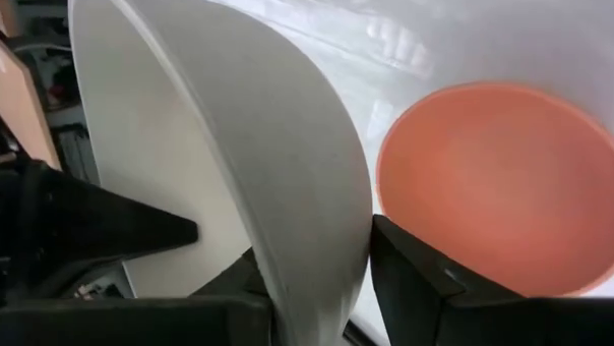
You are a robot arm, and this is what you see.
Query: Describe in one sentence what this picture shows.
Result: Black gripper fingers hold a tilted pale grey-white bowl beside an orange bowl resting on a shiny white surface.
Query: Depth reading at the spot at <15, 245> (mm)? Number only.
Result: 143
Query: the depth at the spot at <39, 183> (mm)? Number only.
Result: 152
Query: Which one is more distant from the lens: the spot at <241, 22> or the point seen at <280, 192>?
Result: spot at <241, 22>
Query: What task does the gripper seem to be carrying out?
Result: It seems to be picking up or moving a bowl.
